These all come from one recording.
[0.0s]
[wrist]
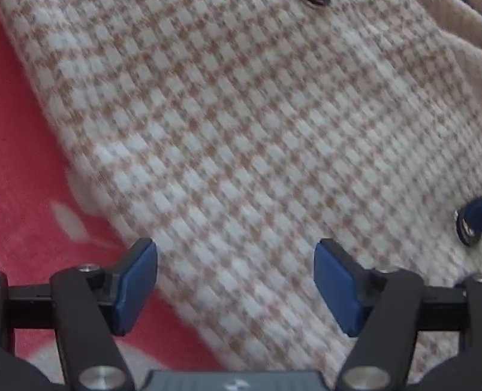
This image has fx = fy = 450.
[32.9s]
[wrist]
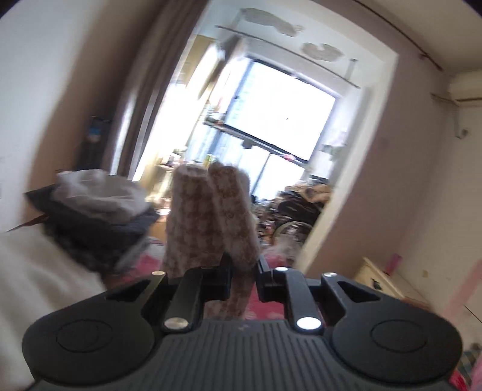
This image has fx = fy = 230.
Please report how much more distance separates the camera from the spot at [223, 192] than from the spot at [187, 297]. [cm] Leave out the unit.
4.7
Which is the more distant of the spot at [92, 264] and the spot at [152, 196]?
spot at [152, 196]
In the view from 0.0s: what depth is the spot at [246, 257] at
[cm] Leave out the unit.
19.4
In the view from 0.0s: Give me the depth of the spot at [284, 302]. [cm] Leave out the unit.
19.5
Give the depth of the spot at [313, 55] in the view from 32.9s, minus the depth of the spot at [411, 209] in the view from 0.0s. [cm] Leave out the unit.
230.5
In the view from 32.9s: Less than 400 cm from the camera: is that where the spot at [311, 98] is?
Yes.
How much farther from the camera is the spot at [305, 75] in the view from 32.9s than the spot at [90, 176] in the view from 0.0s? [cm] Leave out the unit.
262.3
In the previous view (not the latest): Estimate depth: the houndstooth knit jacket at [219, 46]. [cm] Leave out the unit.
21.4
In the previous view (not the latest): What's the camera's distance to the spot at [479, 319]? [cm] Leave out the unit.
7.6
